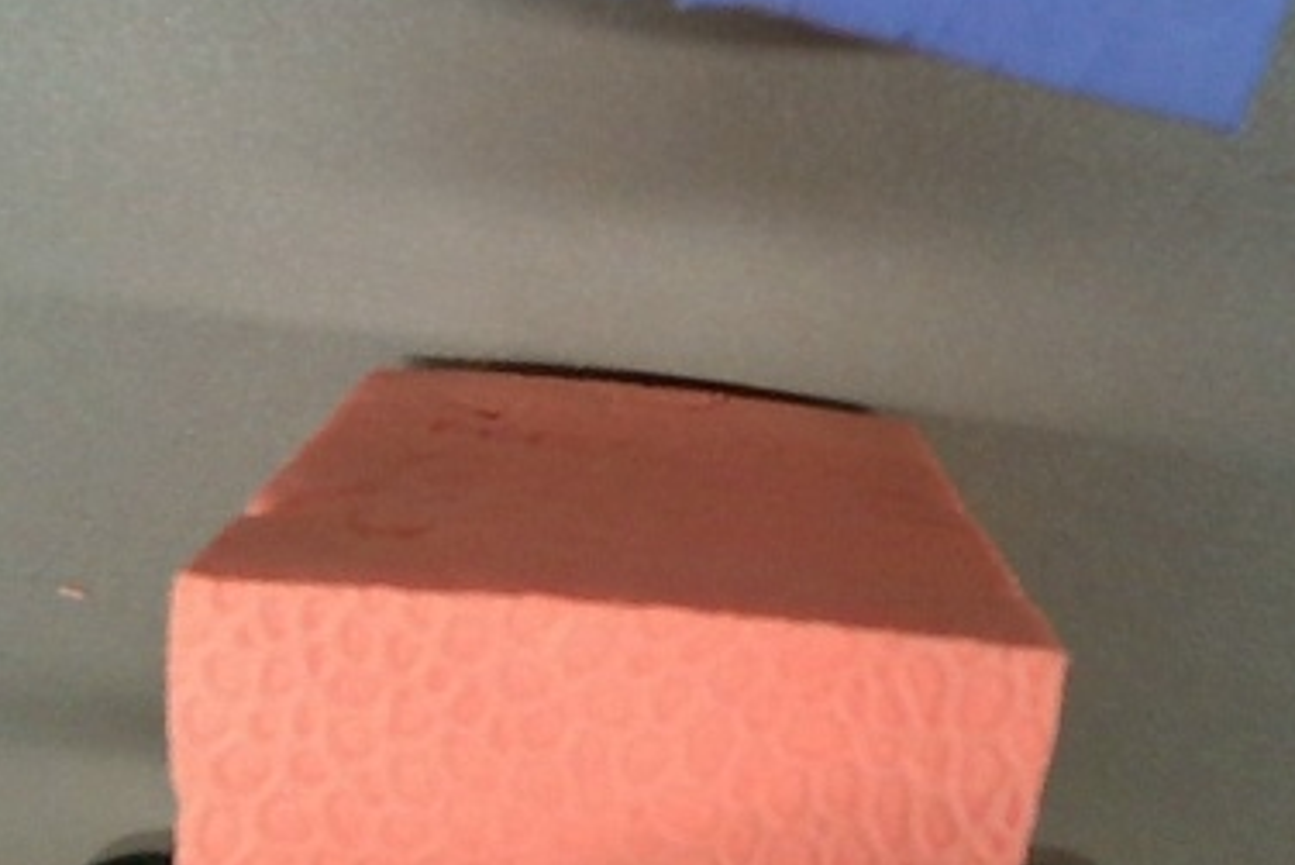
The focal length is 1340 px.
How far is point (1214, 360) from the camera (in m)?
0.153
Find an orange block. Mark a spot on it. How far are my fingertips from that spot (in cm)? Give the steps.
Where the fingertips would meet: pixel (616, 812), depth ≈ 16.4 cm
Orange block: pixel (614, 715), depth ≈ 9.3 cm
Forward = object depth − fingertip depth = 9.3 − 16.4 = -7.1 cm
Right of the fingertips ≈ 0.4 cm
Down from the fingertips ≈ -3.4 cm
Straight-line distance = √(forward² + right² + down²) = √((-7.1)² + 0.4² + (-3.4)²) = 7.9 cm
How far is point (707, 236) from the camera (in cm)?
15.0
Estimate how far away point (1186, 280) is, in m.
0.150
